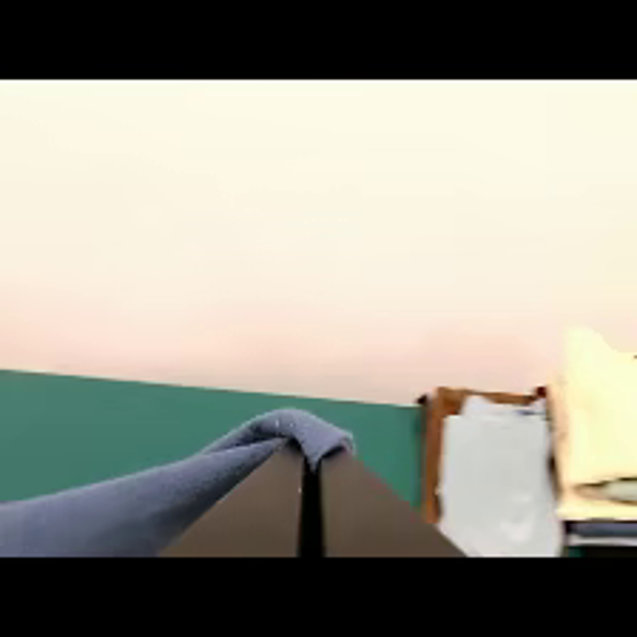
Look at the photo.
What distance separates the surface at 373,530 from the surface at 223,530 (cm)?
Around 2.6 cm.
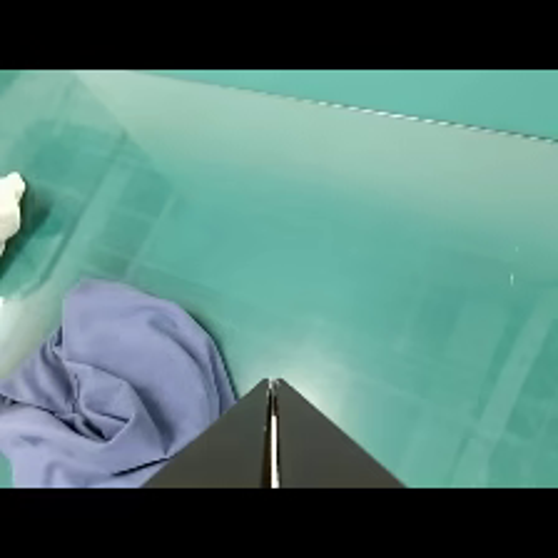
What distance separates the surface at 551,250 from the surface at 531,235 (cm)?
Around 2.3 cm.
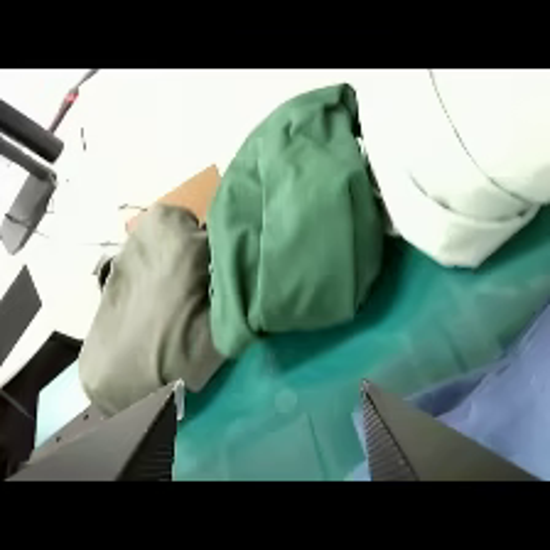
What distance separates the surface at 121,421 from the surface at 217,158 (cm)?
Around 56.5 cm.
